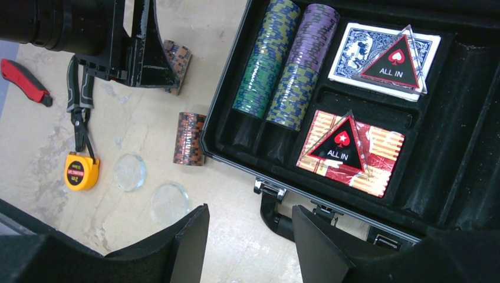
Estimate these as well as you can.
(1) Figure out whether the pliers at pixel [80, 102] lies left or right of the hand. Answer in a sentence.
Solution: I'm going with left.
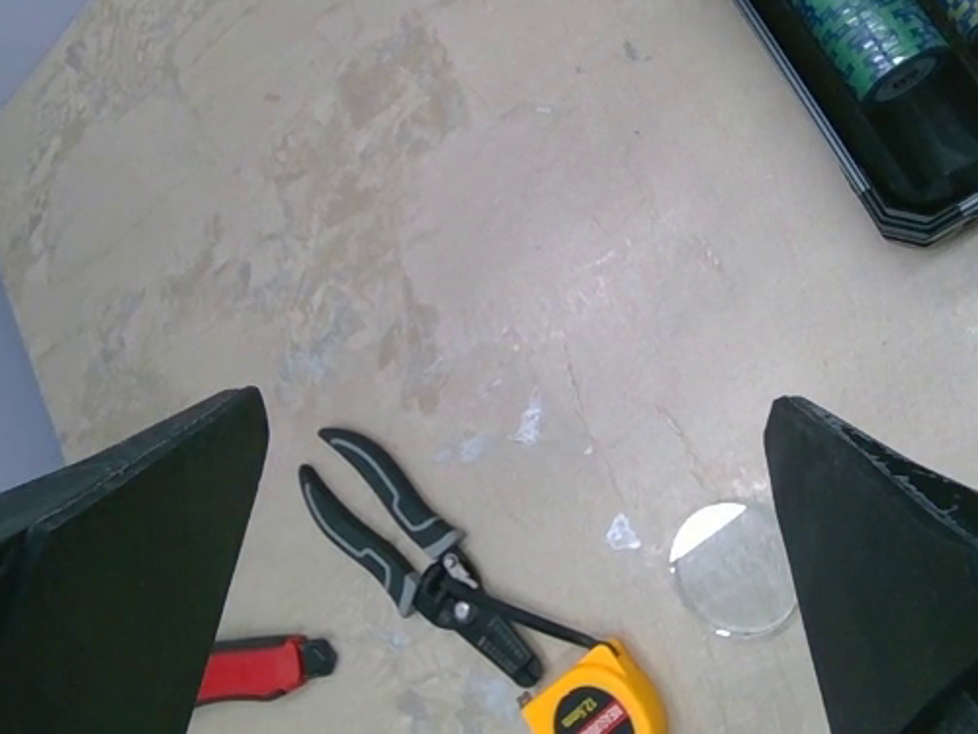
(2) Figure out whether the tape measure at pixel [611, 686] lies left or right of the hand. Answer in a sentence.
Solution: I'm going with right.
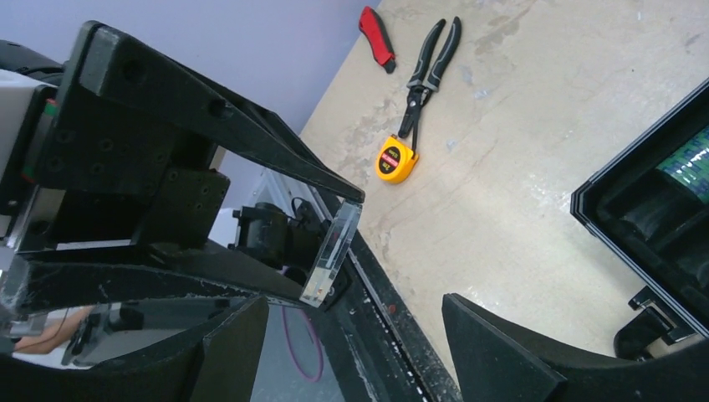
(3) Figure out whether the handle at pixel [431, 84] lies left or right of the hand. Answer in a sentence.
Solution: I'm going with right.
